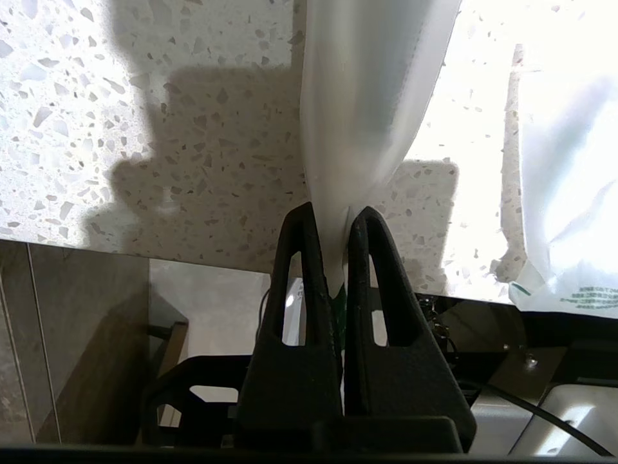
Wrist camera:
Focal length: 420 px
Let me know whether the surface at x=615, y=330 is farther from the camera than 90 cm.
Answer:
No.
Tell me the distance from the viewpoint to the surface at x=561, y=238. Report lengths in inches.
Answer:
It's roughly 5.3 in from the lens.
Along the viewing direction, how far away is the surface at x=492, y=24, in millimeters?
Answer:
The camera is 119 mm from the surface at x=492, y=24.
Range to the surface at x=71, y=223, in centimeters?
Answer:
14.2 cm or so.
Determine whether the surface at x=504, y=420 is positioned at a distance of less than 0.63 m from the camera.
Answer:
Yes.
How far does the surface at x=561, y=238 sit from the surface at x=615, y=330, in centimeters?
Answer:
35.9 cm
